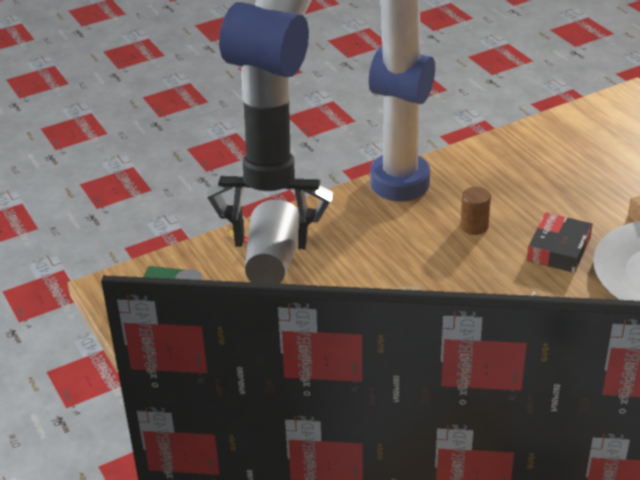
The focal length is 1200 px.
[request] depth check: the cup @ column 271, row 241 beyond the point at column 396, row 180? Yes or no?
[reply] no
[request] Tell me the distance from the viewpoint to the box @ column 559, row 242.
[reply] 1.68 metres
[request] need distance the cylinder @ column 475, row 210 to the cup @ column 271, row 241
[reply] 0.41 metres
[request] camera to the cylinder @ column 475, row 210 distance pls
[reply] 1.71 metres
[request] Depth to the point at column 394, row 143, please.
[reply] 1.76 metres
[request] The box @ column 559, row 242 from the point at column 266, row 275, distance?
[reply] 0.49 metres
[request] How far is the point at column 266, row 275 from me, looking through this camera?
[reply] 1.40 metres
